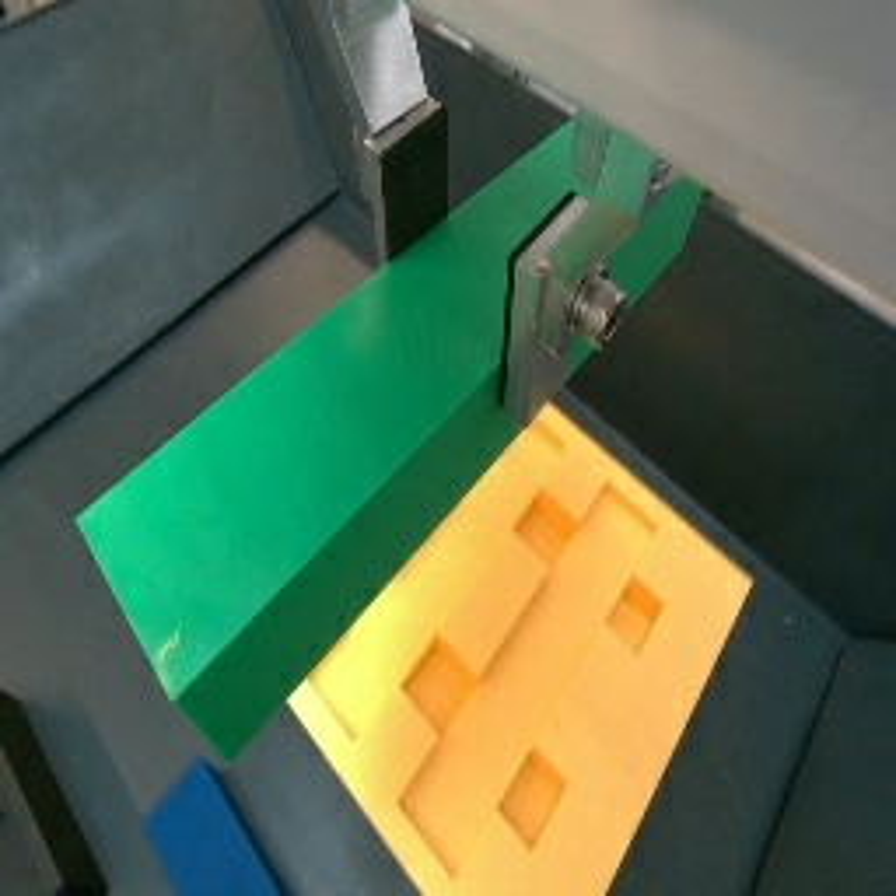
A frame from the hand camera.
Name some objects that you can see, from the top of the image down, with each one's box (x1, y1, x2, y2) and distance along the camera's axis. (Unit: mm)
- yellow board with recesses: [290, 410, 749, 896]; 312 mm
- blue block: [147, 760, 284, 896]; 289 mm

